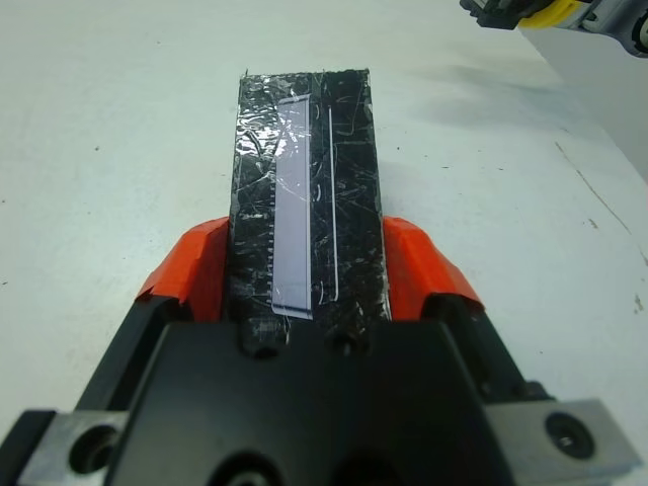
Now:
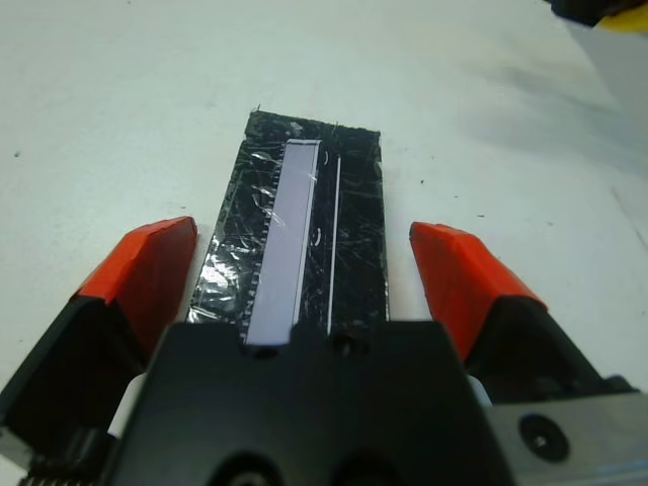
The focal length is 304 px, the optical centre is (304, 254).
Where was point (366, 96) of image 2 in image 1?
hidden
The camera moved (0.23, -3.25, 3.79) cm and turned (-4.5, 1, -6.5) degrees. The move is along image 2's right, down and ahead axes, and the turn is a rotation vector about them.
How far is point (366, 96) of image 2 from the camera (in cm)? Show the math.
In image 1: hidden, so can't triangulate
Depth by eye ~ 20.1 cm
